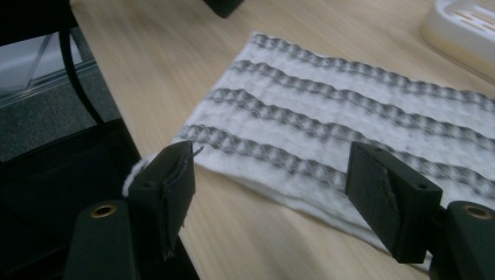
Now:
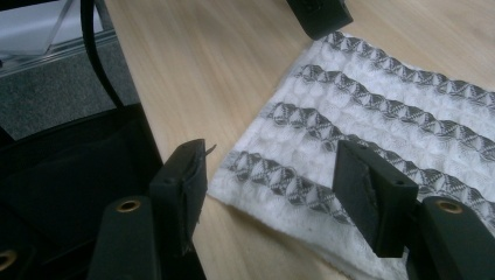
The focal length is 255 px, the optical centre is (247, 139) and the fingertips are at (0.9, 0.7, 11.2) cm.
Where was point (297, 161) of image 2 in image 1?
[230, 125]
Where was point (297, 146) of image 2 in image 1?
[229, 115]
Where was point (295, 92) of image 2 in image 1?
[230, 80]
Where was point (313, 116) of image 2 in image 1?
[241, 94]
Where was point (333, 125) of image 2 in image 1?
[257, 99]
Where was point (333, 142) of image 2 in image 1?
[259, 112]
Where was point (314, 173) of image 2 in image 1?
[244, 133]
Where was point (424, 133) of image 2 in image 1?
[326, 99]
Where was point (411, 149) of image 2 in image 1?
[317, 111]
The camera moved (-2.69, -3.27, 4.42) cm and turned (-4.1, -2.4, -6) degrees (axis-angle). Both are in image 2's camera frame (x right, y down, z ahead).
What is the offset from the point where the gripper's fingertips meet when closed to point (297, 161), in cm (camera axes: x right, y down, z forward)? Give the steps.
Match in image 1: (230, 125)
Lens distortion: small
Corrected for the turn = (230, 125) rotated by (4.1, 2.4, 6) degrees = (243, 106)
Disparity in y = 106 - 161 = -55 px
Pixels from centre = 106 - 139 = -33 px
Depth = (focal length * move down - pixels from centre * move ahead) / disparity = (255 * (-3.27) - (-33) * 4.42) / (-55) = (-833.85 - (-145.86)) / (-55) = -687.99 / (-55) = 12.5 cm
Right of the camera = (x - centre x) * depth / focal length = (297 - 247) * 12.5 / 255 = 2.5 cm
Down from the camera = (y - centre y) * depth / focal length = (161 - 139) * 12.5 / 255 = 1.1 cm
Offset = (right, down, depth) - fingertips = (2.5, 1.1, 12.5) - (0.9, 0.7, 11.2) = (1.6, 0.4, 1.3) cm
Would closing now pinch that exact spot? maybe
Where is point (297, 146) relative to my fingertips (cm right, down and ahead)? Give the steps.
Match in image 1: (229, 115)
Lens distortion: small
Corrected for the turn = (229, 115) rotated by (4.1, 2.4, 6) degrees = (243, 95)
Disparity in x = 243 - 297 = -54 px
Pixels from centre = 243 - 247 = -4 px
Depth = (focal length * move right - pixels from centre * move ahead) / disparity = (255 * (-2.69) - (-4) * 4.42) / (-54) = (-685.95 - (-17.68)) / (-54) = -668.27 / (-54) = 12.4 cm
Right of the camera = (x - centre x) * depth / focal length = (297 - 247) * 12.4 / 255 = 2.4 cm
Down from the camera = (y - centre y) * depth / focal length = (146 - 139) * 12.4 / 255 = 0.3 cm
Offset = (right, down, depth) - fingertips = (2.4, 0.3, 12.4) - (0.9, 0.7, 11.2) = (1.5, -0.4, 1.2) cm
Would closing now pinch that exact spot? maybe
